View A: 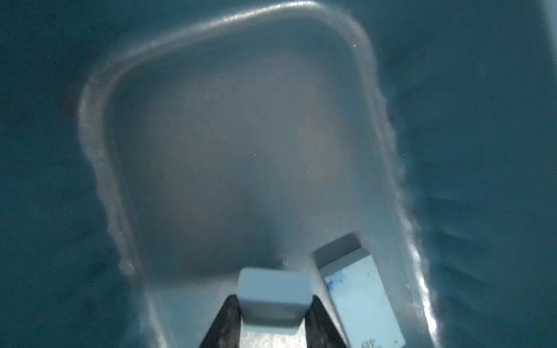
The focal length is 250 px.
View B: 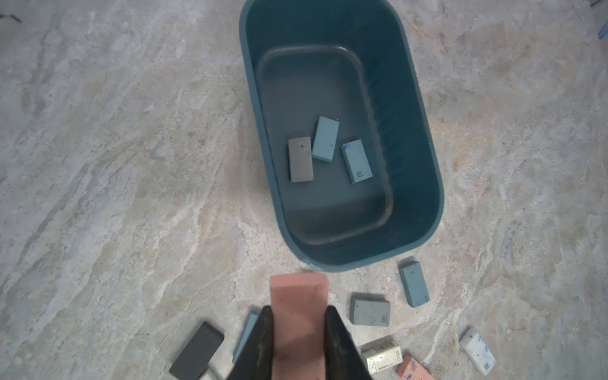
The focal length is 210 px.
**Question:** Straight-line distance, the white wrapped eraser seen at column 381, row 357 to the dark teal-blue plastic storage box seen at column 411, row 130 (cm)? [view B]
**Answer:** 22.7cm

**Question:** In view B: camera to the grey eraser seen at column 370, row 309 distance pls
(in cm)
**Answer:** 23.4cm

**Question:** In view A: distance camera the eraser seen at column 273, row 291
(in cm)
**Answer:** 8.7cm

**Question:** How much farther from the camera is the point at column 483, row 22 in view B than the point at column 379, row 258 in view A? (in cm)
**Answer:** 21.0cm

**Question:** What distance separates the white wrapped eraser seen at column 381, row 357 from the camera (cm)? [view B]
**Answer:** 22.9cm

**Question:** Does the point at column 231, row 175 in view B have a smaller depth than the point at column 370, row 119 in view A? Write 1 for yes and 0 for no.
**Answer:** 0

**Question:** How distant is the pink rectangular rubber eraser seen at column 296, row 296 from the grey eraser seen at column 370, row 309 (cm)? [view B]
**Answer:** 18.4cm

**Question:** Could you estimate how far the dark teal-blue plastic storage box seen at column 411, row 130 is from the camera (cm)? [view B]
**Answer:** 22.1cm

